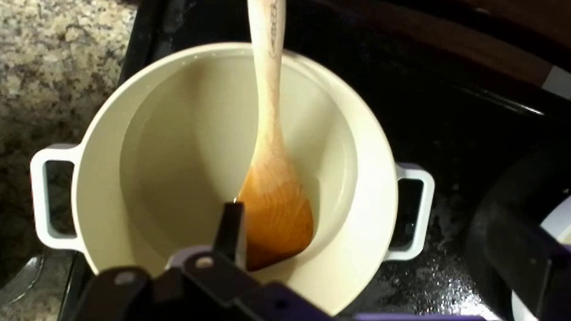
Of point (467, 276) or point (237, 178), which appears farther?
point (467, 276)

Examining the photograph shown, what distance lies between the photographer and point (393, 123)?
1.504 feet

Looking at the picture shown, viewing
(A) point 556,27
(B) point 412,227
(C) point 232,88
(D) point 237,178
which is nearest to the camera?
(B) point 412,227

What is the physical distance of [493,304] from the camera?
52.6 centimetres

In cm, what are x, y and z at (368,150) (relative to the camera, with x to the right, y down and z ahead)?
(7.1, -0.8, 38.3)

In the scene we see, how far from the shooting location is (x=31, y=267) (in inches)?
20.52

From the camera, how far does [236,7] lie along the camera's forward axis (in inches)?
16.31

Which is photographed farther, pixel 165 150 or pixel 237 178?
pixel 237 178

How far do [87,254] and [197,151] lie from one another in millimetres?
146

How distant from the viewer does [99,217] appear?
0.35m

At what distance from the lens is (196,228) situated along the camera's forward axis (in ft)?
1.49

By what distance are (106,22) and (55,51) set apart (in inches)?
2.37

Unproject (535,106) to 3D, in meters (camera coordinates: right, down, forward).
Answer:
(0.256, -0.055, 0.461)

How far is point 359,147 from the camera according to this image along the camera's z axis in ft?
1.34

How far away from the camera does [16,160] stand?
48.8 centimetres

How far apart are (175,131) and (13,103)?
19.3 cm

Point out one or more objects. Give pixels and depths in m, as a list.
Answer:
- light-tan wooden spoon (268, 109): 0.336 m

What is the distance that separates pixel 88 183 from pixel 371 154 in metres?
0.23
